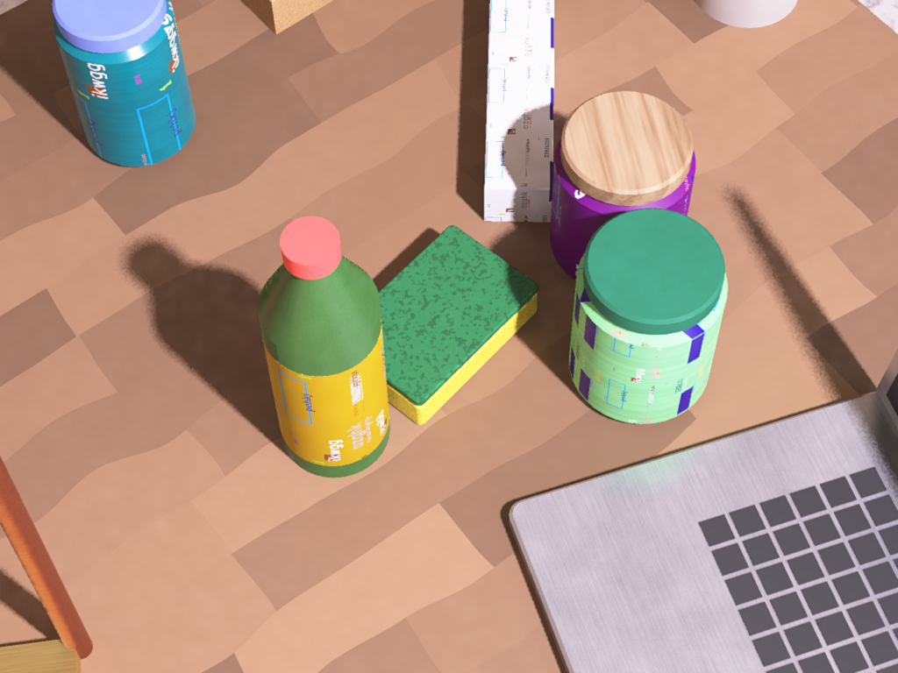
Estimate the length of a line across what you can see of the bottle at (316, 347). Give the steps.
True size ≈ 6.3 cm
Opposite edges: (265, 352), (382, 341)
Size in the image = sqrt((382 - 265)^2 + (352 - 341)^2) = 118 px
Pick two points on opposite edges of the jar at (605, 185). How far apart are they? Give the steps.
True size ≈ 8.1 cm
Opposite edges: (554, 182), (691, 191)
Size in the image = sqrt((691 - 554)^2 + (191 - 182)^2) = 137 px
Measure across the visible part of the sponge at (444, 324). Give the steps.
True size ≈ 7.6 cm
Opposite edges: (396, 276), (483, 363)
Size in the image = sqrt((483 - 396)^2 + (363 - 276)^2) = 123 px
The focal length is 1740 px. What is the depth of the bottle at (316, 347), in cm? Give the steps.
Distance = focal length * true size / size in the image = 1740 * 6.3 / 118 = 92.9 cm
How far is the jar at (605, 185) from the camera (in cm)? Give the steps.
Distance = focal length * true size / size in the image = 1740 * 8.1 / 137 = 102.9 cm
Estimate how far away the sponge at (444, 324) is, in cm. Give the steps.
Distance = focal length * true size / size in the image = 1740 * 7.6 / 123 = 107.5 cm
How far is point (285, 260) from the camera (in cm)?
88.1
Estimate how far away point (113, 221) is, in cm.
113.2
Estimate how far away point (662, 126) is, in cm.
103.2
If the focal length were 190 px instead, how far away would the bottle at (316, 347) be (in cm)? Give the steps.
Distance = focal length * true size / size in the image = 190 * 6.3 / 118 = 10.1 cm
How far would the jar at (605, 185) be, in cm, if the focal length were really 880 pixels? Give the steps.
Distance = focal length * true size / size in the image = 880 * 8.1 / 137 = 52.0 cm
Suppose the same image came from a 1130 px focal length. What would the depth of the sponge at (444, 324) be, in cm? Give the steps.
Distance = focal length * true size / size in the image = 1130 * 7.6 / 123 = 69.8 cm
